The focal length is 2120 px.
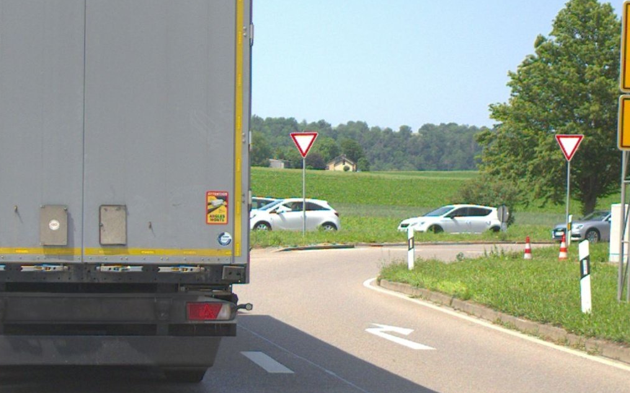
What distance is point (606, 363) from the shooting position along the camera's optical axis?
73.6 feet

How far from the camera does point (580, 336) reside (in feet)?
83.6

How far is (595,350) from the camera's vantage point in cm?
2428

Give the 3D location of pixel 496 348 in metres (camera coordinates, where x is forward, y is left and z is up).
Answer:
(24.39, -2.08, -1.74)

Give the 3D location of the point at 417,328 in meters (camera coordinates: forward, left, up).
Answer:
(27.91, -1.34, -1.72)

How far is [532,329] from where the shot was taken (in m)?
27.8

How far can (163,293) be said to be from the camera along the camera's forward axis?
1831 cm

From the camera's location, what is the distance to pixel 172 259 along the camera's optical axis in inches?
616

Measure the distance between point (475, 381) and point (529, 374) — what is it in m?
0.90

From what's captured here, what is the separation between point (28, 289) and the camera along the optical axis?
722 inches

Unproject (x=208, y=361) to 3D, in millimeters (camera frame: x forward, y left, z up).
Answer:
(15795, 796, -1226)

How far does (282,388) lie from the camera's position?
60.5 feet

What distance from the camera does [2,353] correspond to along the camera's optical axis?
15567 millimetres
